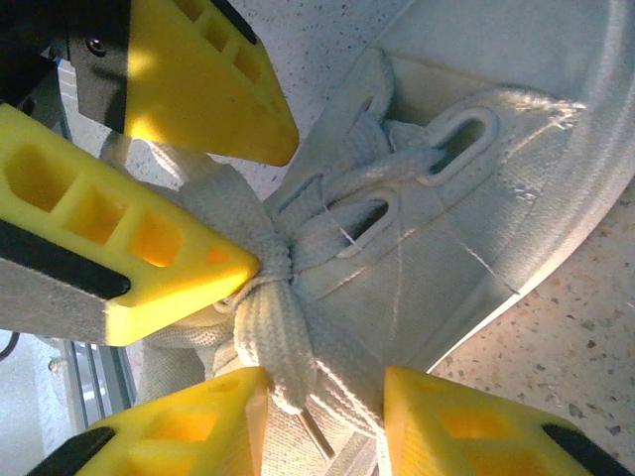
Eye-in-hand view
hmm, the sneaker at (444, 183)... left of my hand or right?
right

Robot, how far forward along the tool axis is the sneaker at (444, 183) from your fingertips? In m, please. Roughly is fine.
roughly 0.03 m

